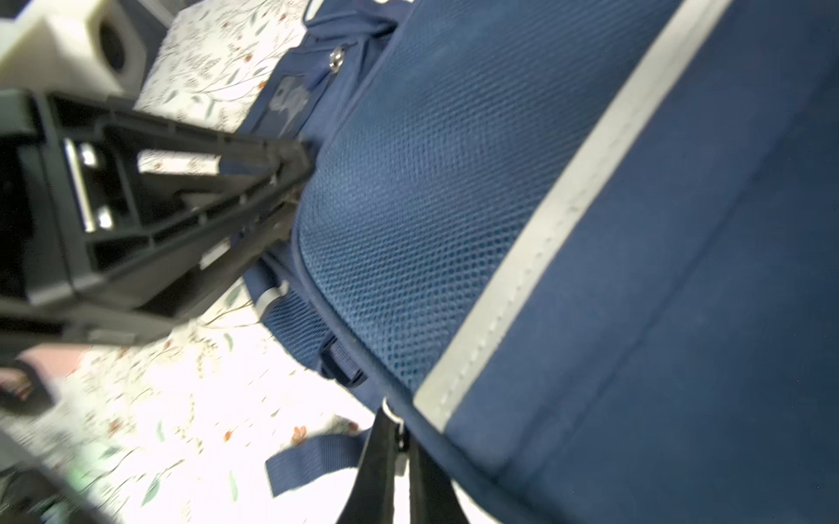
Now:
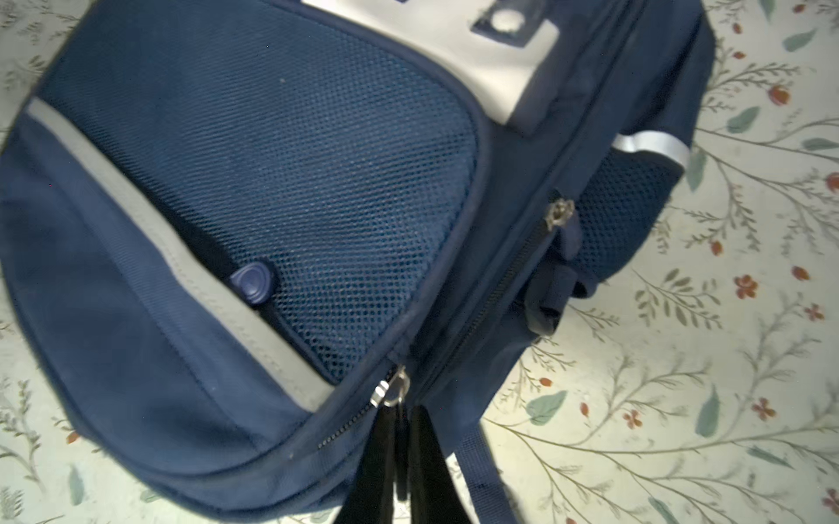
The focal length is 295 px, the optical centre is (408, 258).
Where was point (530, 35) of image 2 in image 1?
out of view
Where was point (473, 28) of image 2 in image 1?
out of view
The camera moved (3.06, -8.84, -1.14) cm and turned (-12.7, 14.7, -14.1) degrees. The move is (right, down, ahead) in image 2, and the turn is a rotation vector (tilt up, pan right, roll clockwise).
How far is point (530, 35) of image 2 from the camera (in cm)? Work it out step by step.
In image 1: out of view, so can't triangulate
Estimated depth ≈ 10.5 cm
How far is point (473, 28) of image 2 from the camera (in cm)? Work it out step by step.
In image 1: out of view, so can't triangulate
Estimated depth ≈ 10.9 cm
